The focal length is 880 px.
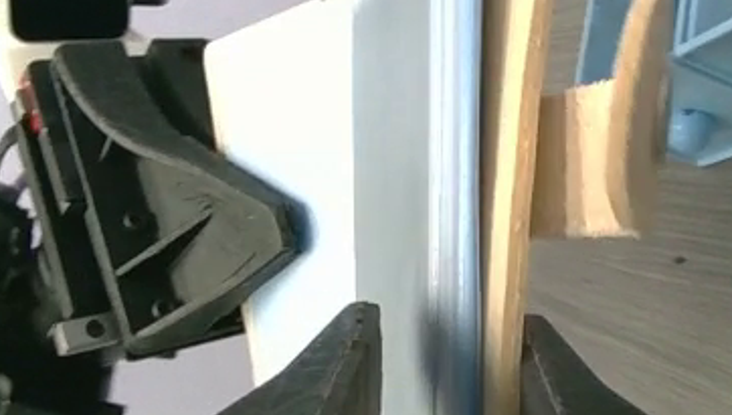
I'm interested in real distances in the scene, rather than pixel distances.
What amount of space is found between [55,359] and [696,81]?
0.282 meters

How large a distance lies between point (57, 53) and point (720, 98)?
0.772ft

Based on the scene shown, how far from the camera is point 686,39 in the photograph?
30.9cm

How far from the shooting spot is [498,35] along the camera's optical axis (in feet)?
0.420

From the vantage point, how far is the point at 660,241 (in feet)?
1.328

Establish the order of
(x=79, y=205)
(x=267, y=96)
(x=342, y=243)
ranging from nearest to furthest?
(x=342, y=243)
(x=267, y=96)
(x=79, y=205)

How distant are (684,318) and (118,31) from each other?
25.9 cm

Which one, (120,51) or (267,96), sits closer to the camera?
(267,96)

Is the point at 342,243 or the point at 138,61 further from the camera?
the point at 138,61

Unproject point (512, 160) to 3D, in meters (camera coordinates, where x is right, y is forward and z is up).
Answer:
(0.021, 0.122, 0.007)

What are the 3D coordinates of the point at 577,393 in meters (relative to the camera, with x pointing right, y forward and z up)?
(0.025, 0.100, -0.022)

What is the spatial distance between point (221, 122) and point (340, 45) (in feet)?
0.257

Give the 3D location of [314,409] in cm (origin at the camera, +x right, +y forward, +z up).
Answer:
(-0.5, 9.7, -2.2)

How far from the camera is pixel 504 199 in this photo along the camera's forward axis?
12.4cm

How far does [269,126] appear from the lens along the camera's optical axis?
0.778 ft

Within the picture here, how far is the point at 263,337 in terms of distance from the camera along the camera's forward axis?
24.8cm

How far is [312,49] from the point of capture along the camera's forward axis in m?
0.212

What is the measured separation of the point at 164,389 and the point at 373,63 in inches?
27.56

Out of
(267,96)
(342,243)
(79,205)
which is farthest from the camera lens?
(79,205)

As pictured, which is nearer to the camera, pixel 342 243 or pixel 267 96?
pixel 342 243

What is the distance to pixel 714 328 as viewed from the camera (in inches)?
13.85

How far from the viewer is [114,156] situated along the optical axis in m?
0.281

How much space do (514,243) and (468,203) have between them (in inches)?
0.40
